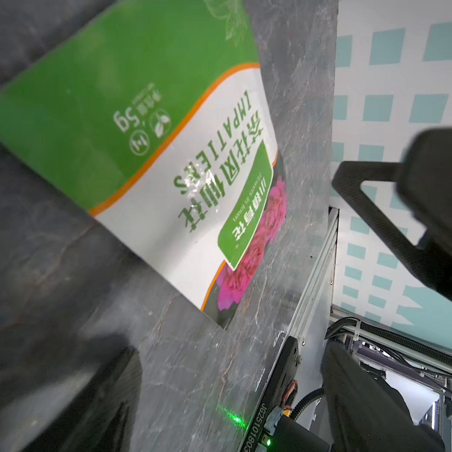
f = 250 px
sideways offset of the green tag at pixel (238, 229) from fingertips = right by 0.5 centimeters
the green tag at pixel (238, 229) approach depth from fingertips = 6.3 centimeters
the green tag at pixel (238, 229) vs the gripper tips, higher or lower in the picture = higher
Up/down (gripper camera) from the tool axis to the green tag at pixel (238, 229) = up
